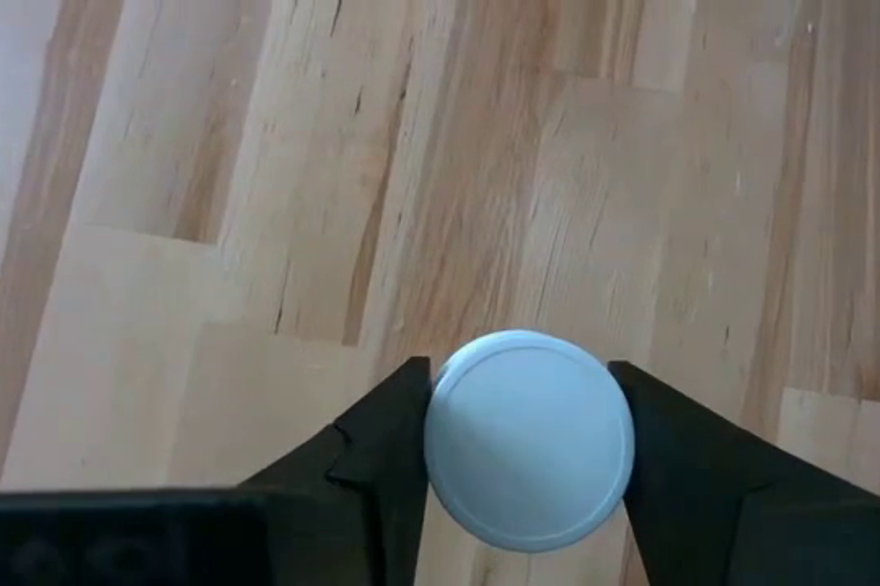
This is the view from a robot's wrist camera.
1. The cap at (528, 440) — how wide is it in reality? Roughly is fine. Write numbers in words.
Four centimetres.
